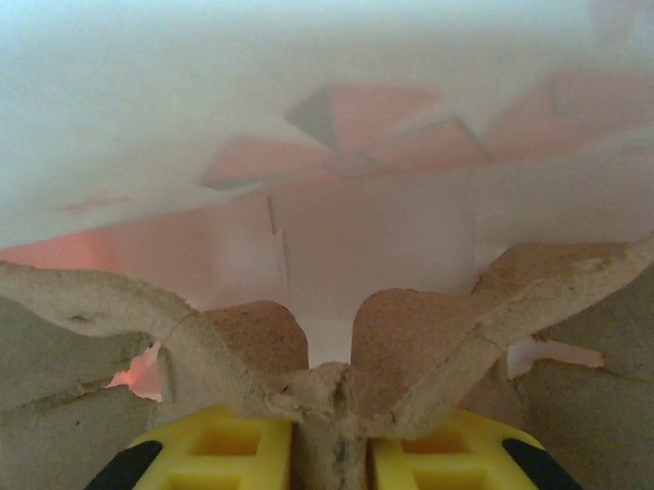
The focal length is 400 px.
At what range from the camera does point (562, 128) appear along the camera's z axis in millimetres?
106

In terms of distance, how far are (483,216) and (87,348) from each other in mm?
113

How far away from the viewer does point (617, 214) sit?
11.4 cm

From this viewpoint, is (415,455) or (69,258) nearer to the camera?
(415,455)

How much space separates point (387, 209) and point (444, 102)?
0.04m

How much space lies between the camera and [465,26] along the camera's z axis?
99mm

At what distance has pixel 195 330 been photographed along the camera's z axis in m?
0.07

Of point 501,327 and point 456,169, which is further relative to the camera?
point 456,169

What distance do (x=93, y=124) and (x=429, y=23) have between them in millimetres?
106

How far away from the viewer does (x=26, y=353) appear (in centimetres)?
8.4

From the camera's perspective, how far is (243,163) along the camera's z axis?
0.13 metres

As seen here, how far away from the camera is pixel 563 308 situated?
0.209 feet

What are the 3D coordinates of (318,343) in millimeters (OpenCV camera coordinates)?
(-2, 38, 157)

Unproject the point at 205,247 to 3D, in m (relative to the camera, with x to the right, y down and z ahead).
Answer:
(-0.042, 0.000, 0.145)

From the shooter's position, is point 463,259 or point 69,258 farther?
point 69,258

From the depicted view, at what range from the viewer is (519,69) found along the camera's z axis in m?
0.10

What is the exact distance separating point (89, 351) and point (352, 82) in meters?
0.10

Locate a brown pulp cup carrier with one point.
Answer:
(429, 338)
